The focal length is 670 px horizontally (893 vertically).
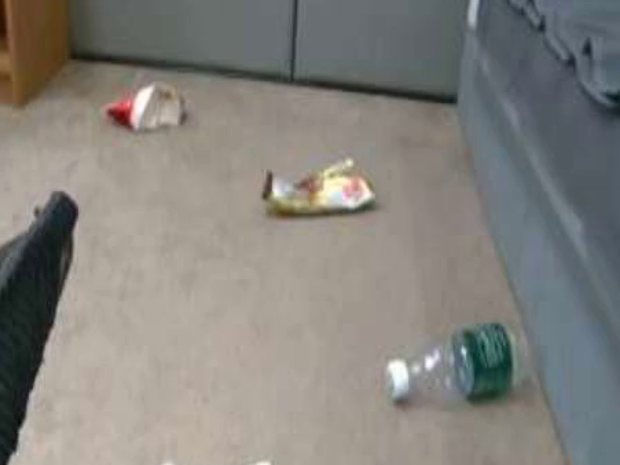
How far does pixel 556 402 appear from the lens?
0.724 metres

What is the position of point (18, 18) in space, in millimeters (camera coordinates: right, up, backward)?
(-581, 319, -1329)

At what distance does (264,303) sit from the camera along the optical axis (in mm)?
885

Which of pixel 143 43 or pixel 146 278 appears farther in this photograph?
pixel 143 43

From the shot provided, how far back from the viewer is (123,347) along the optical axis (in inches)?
31.13

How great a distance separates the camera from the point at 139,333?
818 mm

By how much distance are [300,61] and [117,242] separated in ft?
2.459

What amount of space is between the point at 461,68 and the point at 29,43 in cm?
95.9

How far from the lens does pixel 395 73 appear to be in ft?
5.242

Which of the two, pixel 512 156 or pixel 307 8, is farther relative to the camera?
pixel 307 8

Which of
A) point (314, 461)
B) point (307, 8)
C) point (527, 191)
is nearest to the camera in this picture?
point (314, 461)

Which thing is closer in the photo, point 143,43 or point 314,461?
point 314,461

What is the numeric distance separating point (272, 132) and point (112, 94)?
37.7 centimetres

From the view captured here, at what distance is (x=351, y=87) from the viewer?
1616mm

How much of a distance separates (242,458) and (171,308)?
0.800 feet

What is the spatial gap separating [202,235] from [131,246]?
0.348 ft

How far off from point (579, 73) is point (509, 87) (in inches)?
9.30

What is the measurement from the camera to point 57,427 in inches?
26.74

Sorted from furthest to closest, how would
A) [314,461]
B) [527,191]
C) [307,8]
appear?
[307,8]
[527,191]
[314,461]

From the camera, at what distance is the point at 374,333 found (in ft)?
2.790

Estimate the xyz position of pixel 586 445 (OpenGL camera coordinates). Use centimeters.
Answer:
(26.2, -15.1, -62.8)

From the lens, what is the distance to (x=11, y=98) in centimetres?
136.2

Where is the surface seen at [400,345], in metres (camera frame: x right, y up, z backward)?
(0.113, -0.106, -0.833)
